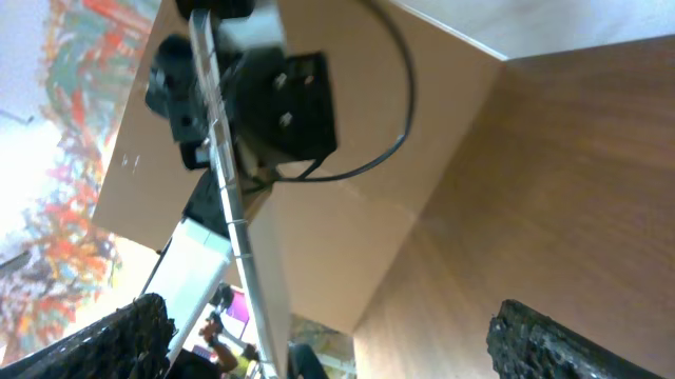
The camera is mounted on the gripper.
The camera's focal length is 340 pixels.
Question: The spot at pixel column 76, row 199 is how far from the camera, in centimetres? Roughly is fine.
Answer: 212

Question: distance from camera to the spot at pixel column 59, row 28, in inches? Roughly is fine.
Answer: 75

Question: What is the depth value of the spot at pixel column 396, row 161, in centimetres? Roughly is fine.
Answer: 81

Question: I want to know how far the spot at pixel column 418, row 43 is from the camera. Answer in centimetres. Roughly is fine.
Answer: 74

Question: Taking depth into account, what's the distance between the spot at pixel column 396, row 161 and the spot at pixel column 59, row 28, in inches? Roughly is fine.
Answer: 86

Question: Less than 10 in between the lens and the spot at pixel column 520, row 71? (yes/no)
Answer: no

